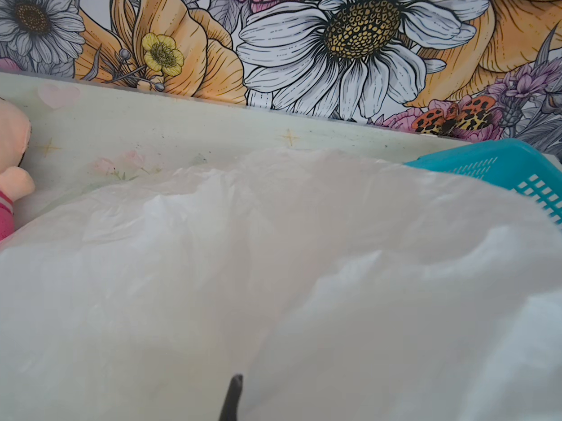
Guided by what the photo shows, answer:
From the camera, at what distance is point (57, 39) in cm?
39.8

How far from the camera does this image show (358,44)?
1.554 feet

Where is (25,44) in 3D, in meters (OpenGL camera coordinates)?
(-0.358, 0.218, -0.396)

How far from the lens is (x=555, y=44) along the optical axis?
1.719 ft

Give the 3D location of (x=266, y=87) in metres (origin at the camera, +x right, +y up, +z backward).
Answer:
(-0.027, 0.190, -0.507)

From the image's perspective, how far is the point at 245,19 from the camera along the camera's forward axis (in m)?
0.421

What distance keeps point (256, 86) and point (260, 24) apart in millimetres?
90

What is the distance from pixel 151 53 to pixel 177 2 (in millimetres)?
80

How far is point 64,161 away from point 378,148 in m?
0.466

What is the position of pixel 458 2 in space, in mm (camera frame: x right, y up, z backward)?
(238, 264, -450)

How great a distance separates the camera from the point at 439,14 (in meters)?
0.459

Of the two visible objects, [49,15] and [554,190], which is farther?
[554,190]

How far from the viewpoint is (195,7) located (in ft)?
1.314

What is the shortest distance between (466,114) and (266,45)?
404 mm

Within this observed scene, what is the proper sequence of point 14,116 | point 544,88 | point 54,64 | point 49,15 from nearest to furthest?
1. point 14,116
2. point 49,15
3. point 54,64
4. point 544,88

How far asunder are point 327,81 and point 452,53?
193 mm

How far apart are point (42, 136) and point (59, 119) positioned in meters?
0.035

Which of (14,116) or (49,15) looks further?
(49,15)

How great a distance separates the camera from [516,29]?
1.625 ft

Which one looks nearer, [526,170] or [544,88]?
[526,170]

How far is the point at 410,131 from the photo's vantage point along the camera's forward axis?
628mm

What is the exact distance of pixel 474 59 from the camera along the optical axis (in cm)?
52.4

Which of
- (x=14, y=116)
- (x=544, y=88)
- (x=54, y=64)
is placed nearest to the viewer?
(x=14, y=116)
